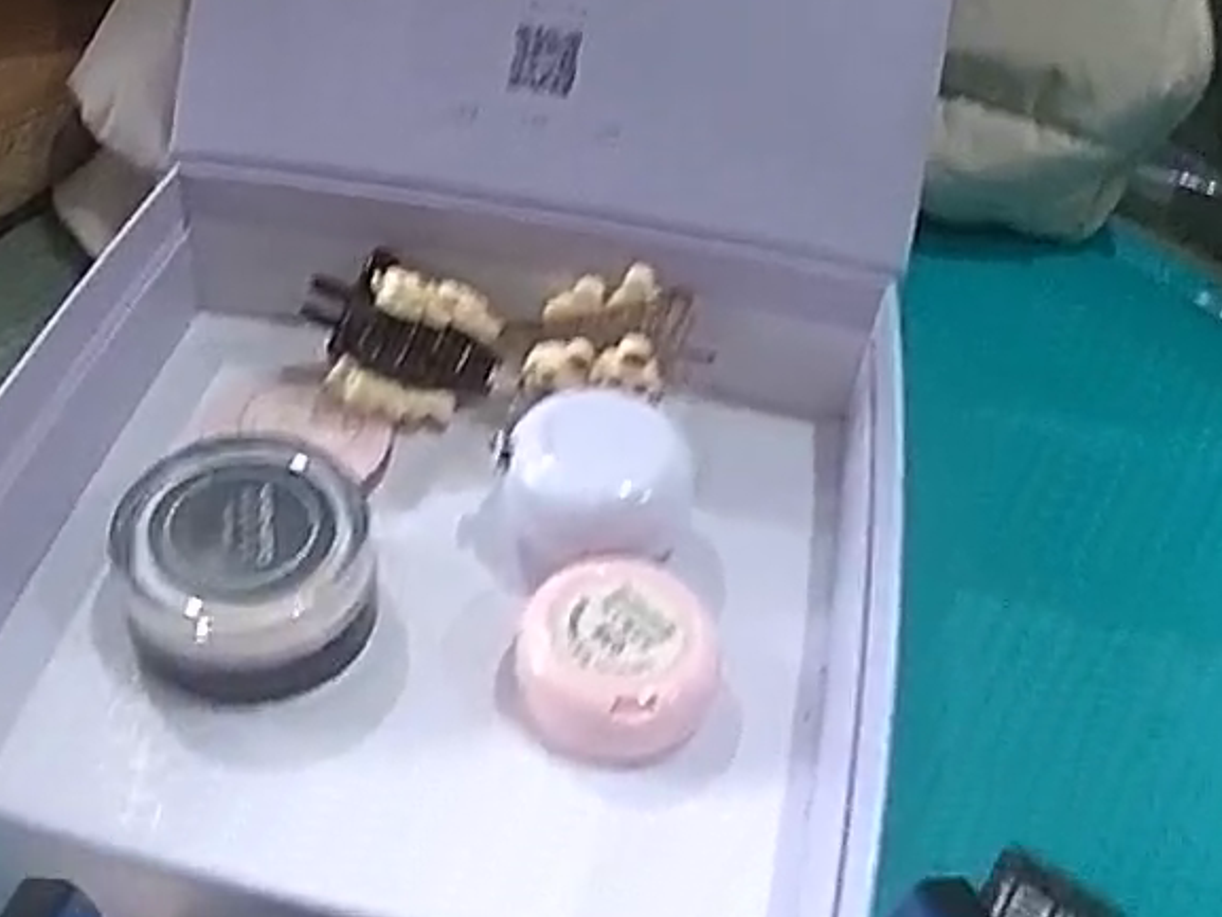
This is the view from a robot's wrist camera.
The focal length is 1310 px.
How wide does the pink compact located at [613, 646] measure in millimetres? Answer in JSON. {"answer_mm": 47}
